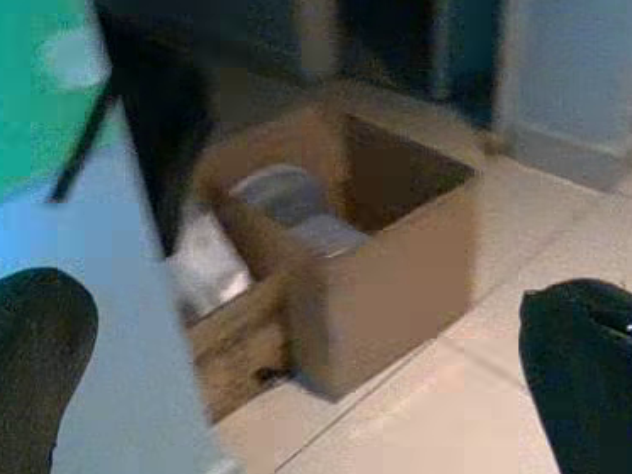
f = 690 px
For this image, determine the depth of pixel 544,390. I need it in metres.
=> 0.10
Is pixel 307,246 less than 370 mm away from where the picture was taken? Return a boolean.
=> False
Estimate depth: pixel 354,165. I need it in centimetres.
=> 125
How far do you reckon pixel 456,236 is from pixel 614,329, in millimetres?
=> 962
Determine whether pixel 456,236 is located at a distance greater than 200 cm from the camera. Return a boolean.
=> False
